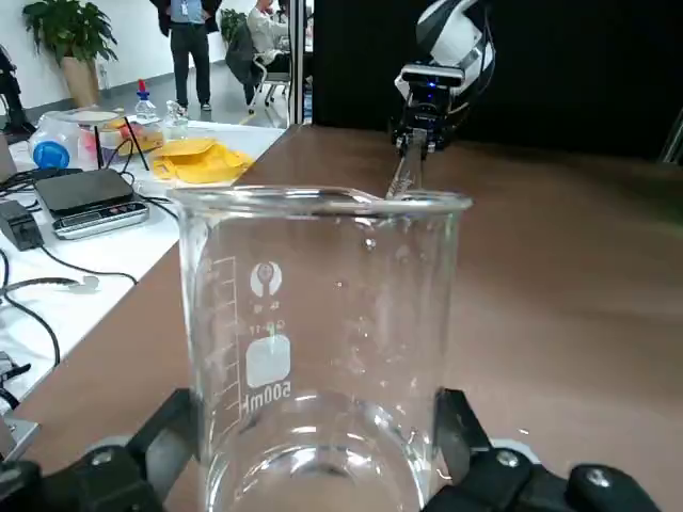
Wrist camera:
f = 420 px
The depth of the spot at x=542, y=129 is 1277mm.
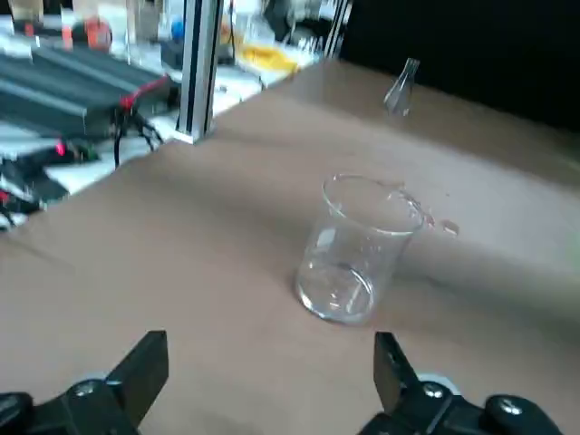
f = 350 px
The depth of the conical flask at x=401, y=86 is 1056mm.
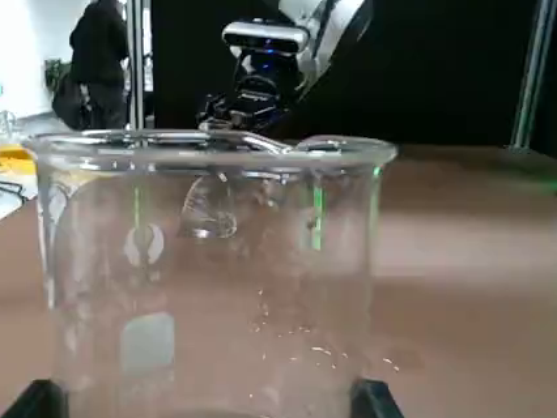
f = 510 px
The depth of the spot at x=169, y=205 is 144mm.
